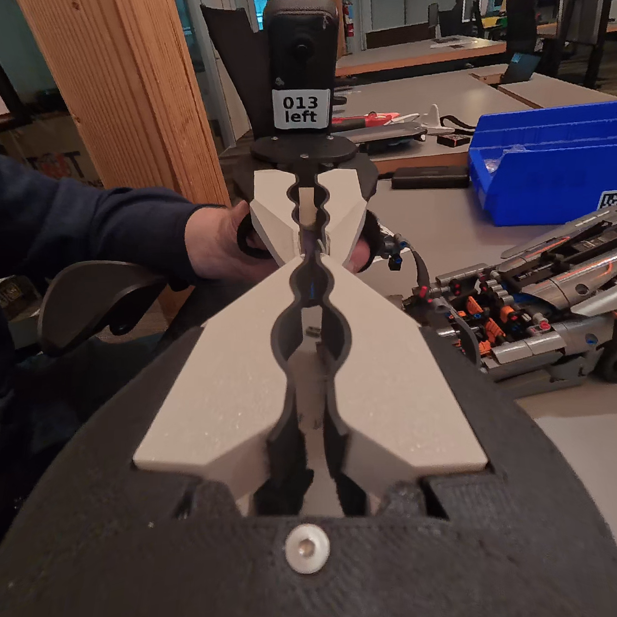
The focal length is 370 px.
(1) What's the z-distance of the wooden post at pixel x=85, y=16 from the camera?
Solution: I'd say 53.1 cm.
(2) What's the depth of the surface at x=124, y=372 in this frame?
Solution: It's about 52.6 cm away.
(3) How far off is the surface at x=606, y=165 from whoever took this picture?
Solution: Roughly 41.7 cm from the viewpoint.
